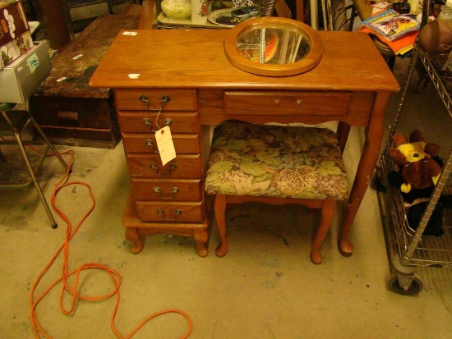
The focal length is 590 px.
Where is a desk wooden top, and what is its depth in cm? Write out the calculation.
Pixel: (218, 71)
Opposite edges: (102, 61), (390, 71)
Apparent size = sqrt((390 - 102)^2 + (71 - 61)^2) = 288 px
Real size: about 100.6 cm
Distance from the camera = focal length * real size / apparent size = 590 * 100.6 / 288 = 206.1 cm
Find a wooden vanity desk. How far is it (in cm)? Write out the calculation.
Pixel: (226, 98)
Opposite edges: (122, 133), (398, 86)
Apparent size = sqrt((398 - 122)^2 + (133 - 86)^2) = 280 px
Real size: about 98.1 cm
Distance from the camera = focal length * real size / apparent size = 590 * 98.1 / 280 = 206.7 cm
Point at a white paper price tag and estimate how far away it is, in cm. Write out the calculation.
Pixel: (165, 144)
Opposite edges: (163, 128), (168, 162)
Apparent size = sqrt((168 - 163)^2 + (162 - 128)^2) = 34 px
Real size: about 12.0 cm
Distance from the camera = focal length * real size / apparent size = 590 * 12.0 / 34 = 208.2 cm
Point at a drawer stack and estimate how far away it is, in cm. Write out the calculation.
Pixel: (146, 166)
Opposite edges: (151, 89), (176, 228)
Apparent size = sqrt((176 - 151)^2 + (228 - 89)^2) = 141 px
Real size: about 52.3 cm
Distance from the camera = focal length * real size / apparent size = 590 * 52.3 / 141 = 218.8 cm
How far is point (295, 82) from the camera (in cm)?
197.2
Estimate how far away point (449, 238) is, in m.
2.426
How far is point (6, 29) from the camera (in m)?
2.234
